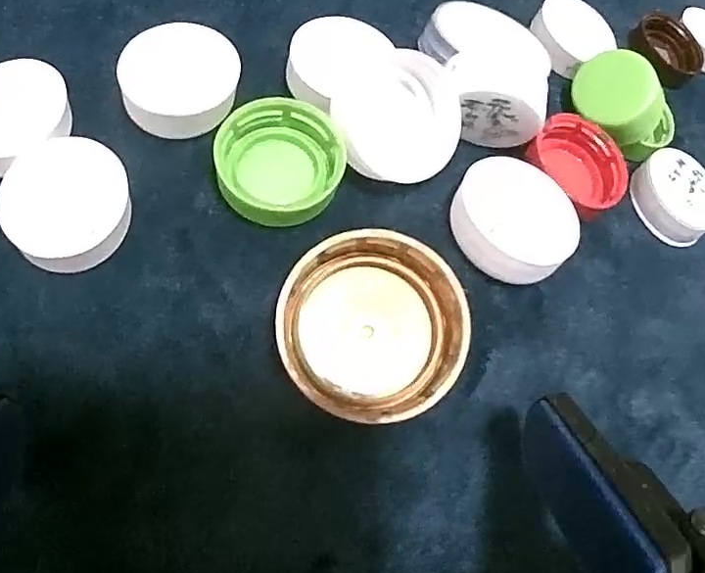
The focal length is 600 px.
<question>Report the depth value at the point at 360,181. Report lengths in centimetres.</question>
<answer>14.3</answer>
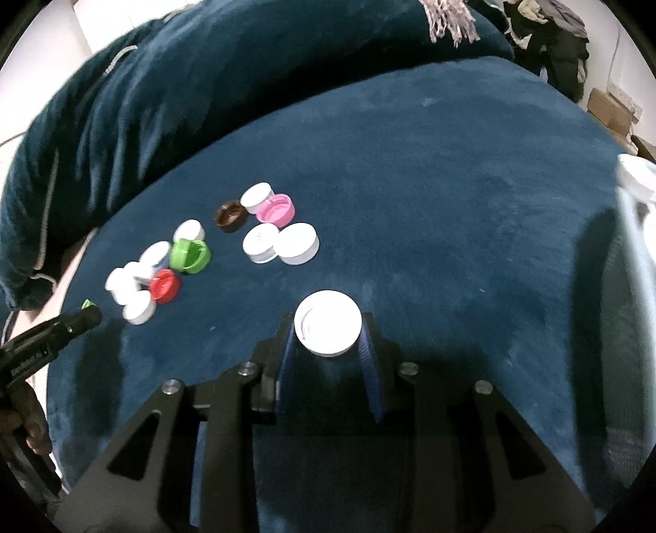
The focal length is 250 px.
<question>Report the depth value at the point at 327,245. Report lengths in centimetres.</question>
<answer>17.1</answer>
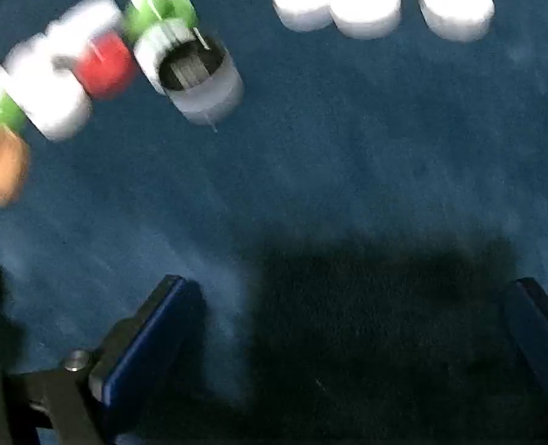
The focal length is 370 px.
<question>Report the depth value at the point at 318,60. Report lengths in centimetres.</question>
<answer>11.7</answer>
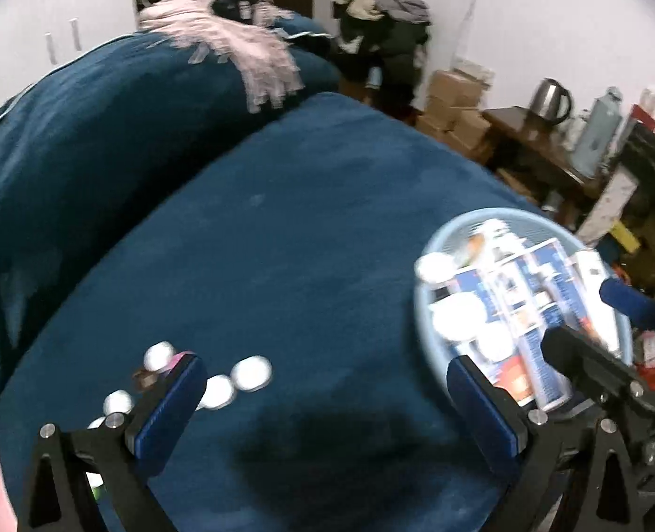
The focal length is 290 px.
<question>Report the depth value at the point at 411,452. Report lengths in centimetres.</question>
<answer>20.3</answer>
